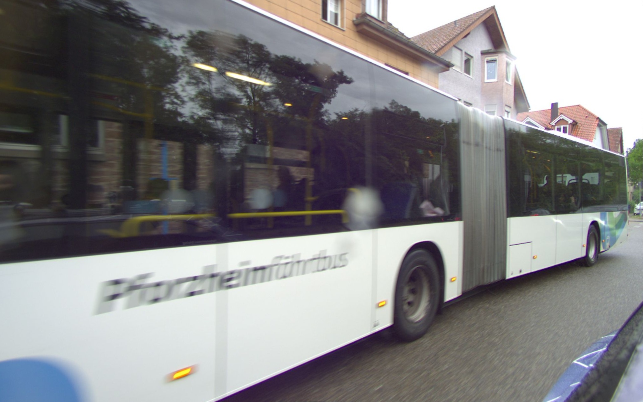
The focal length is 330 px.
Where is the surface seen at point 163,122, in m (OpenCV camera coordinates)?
(-1.81, -0.85, 3.92)

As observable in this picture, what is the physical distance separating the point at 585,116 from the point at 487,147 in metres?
44.1

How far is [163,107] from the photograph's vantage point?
376cm

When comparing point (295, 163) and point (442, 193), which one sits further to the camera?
point (295, 163)

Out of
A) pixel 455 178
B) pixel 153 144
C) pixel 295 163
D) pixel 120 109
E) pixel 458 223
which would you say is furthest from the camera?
pixel 295 163

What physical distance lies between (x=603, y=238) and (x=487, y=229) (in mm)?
5503

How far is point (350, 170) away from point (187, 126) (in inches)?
124

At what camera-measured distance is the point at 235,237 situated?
4.82 m

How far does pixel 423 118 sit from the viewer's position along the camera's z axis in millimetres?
3544

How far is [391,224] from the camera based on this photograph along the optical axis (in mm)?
3110

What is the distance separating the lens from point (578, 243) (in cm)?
685

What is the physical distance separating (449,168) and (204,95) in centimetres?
288

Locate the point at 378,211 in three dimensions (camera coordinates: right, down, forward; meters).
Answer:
(0.58, 0.13, 3.15)

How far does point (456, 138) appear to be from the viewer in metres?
4.33

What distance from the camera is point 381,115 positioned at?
10.4ft

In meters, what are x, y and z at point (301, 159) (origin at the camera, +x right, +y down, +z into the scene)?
(-0.26, -0.60, 5.51)

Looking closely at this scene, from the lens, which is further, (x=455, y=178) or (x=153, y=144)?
(x=455, y=178)

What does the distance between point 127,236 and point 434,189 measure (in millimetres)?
3476

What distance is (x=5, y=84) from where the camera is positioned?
2.53m

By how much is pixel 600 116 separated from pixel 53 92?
48.2m

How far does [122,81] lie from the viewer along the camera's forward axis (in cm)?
242

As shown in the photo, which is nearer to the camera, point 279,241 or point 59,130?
point 59,130

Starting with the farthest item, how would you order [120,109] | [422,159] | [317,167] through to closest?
[317,167] → [422,159] → [120,109]
